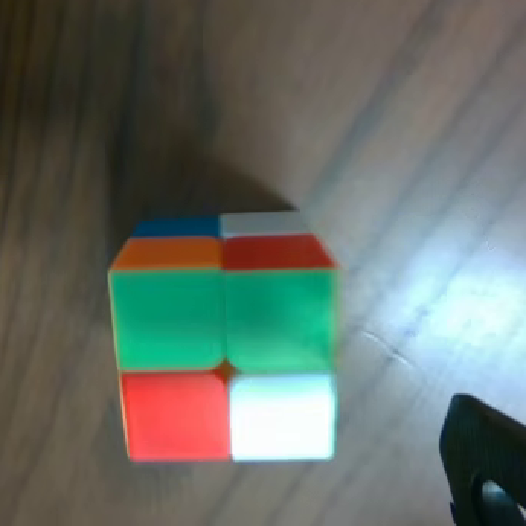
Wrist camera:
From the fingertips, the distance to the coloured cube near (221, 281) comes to 3 cm.
